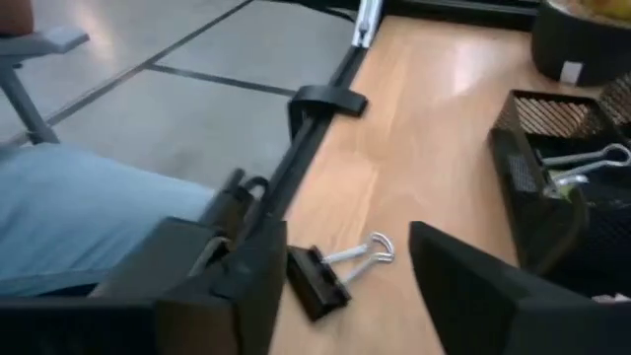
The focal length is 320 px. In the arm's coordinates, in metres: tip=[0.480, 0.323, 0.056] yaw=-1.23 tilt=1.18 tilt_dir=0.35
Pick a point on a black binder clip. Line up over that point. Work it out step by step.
Black binder clip: pixel (322, 294)
Spot straight below the gripper: (343, 305)
Gap right in the picture: about -0.009 m
Gap up in the picture: about 0.004 m
Picture right, in the arm's axes = (cos(yaw), sin(yaw)) = (cos(-1.23), sin(-1.23)) = (0.334, -0.942)
Picture up, in the arm's axes = (-sin(yaw), cos(yaw)) = (0.942, 0.334)
Move = gap right * picture right + gap up * picture up = -0.009 * (0.334, -0.942) + 0.004 * (0.942, 0.334) = (0.001, 0.010) m
New position = tip + move = (0.480, 0.323) + (0.001, 0.010) = (0.481, 0.333) m
Distance to move = sqrt(0.001^2 + 0.010^2) = 0.010 m
Already lined up (within 0.02 m)? 0.010 < 0.02, so yes
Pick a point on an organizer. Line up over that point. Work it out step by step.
Organizer: pixel (570, 226)
Spot straight below the gripper: (343, 305)
Gap right in the picture: about 0.096 m
Gap up in the picture: about 0.016 m
Picture right, in the arm's axes = (cos(yaw), sin(yaw)) = (cos(-1.23), sin(-1.23)) = (0.334, -0.942)
Picture up, in the arm's axes = (-sin(yaw), cos(yaw)) = (0.942, 0.334)
Move = gap right * picture right + gap up * picture up = 0.096 * (0.334, -0.942) + 0.016 * (0.942, 0.334) = (0.047, -0.085) m
New position = tip + move = (0.480, 0.323) + (0.047, -0.085) = (0.527, 0.238) m
Distance to move = sqrt(0.047^2 + (-0.085)^2) = 0.097 m
Already lined up (within 0.02 m)? 0.097 >= 0.02, so no
